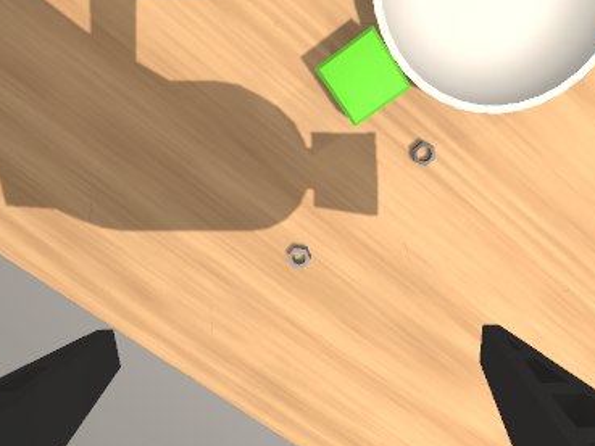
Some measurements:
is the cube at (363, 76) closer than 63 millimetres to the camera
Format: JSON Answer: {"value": false}
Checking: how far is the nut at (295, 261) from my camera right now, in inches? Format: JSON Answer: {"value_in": 8}
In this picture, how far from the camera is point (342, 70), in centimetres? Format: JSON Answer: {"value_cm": 15}
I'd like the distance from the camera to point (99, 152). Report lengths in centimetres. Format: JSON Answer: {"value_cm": 21}
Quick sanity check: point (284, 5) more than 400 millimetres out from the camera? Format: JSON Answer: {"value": false}
